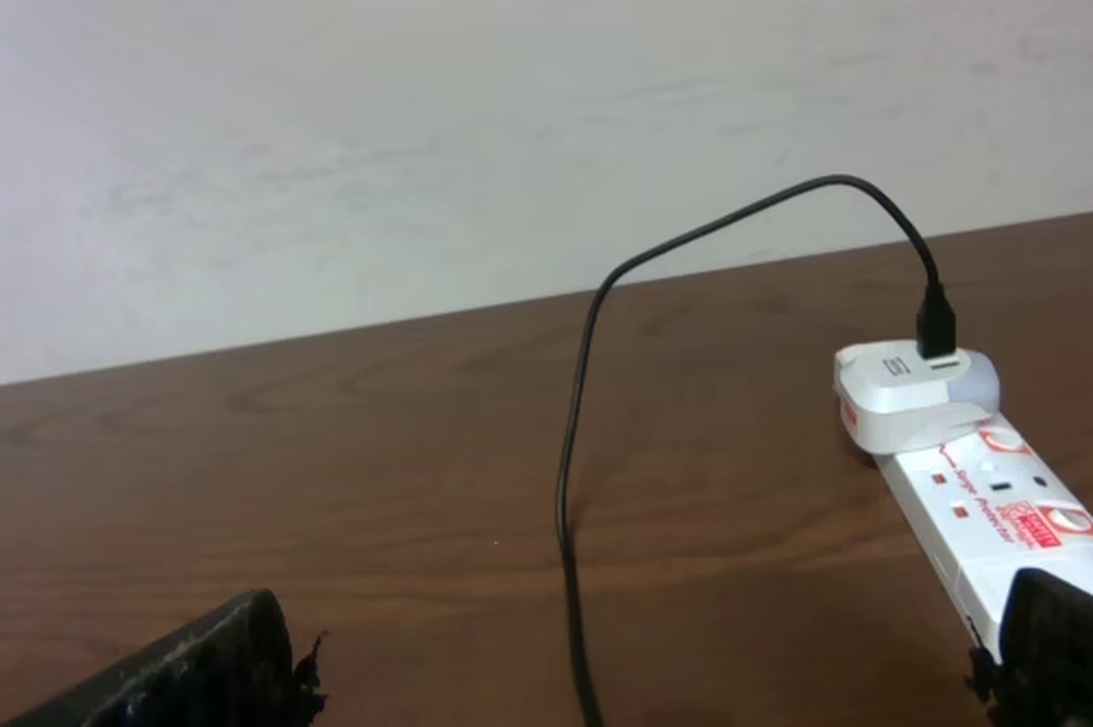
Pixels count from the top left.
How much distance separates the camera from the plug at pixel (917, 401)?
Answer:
0.322 metres
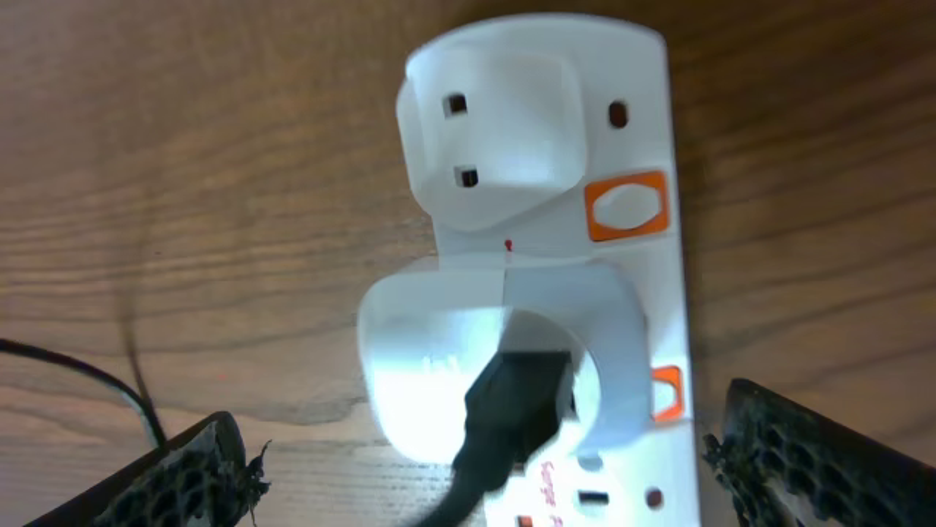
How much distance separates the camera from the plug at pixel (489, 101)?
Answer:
0.123 metres
